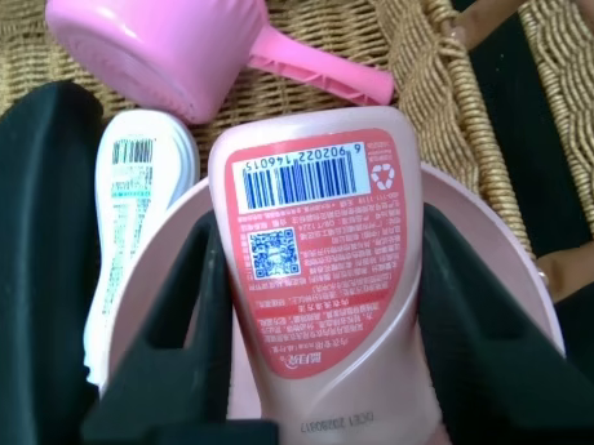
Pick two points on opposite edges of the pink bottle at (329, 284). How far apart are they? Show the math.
Physical span ≈ 4.5 cm
Endpoints: (235, 293), (420, 277)
Span in the image = √((420 − 235)² + (293 − 277)²) = 186 px
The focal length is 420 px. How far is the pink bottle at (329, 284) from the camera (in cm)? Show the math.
Depth = focal length × physical span ÷ span in the image = 420 × 4.5 ÷ 186 = 10.2 cm
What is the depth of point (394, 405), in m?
0.105
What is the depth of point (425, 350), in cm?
10.2
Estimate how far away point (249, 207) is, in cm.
9.8
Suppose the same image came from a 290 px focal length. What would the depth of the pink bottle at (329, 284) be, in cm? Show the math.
Depth = focal length × physical span ÷ span in the image = 290 × 4.5 ÷ 186 = 7.0 cm
